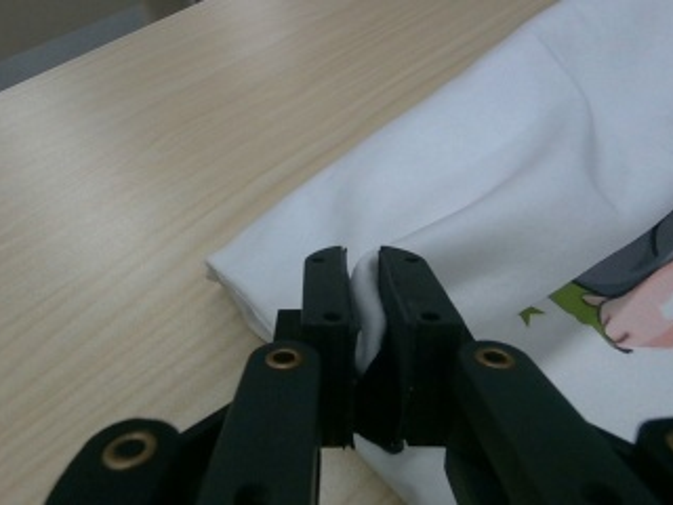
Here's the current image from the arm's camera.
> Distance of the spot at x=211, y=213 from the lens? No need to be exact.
9 in
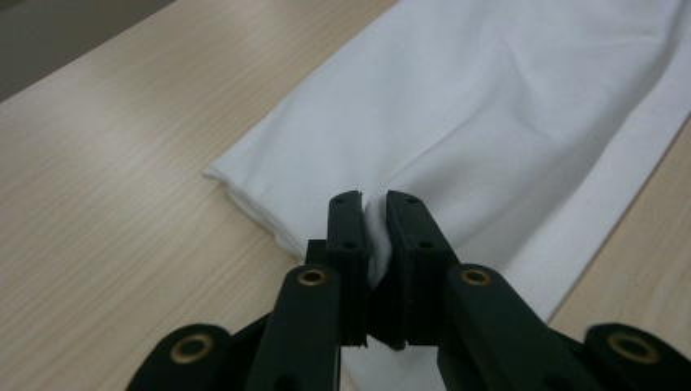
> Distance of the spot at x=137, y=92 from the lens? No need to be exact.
12 in
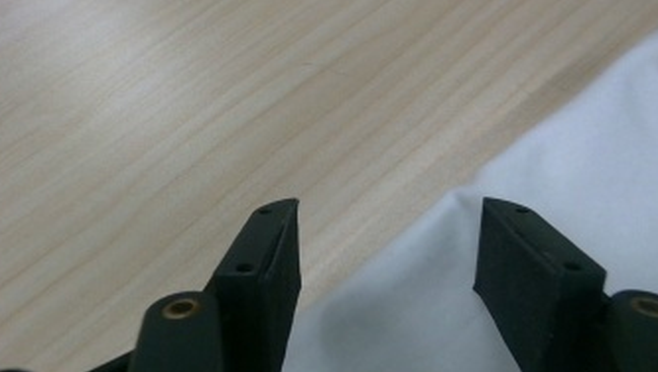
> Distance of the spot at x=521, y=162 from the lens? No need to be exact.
5 in
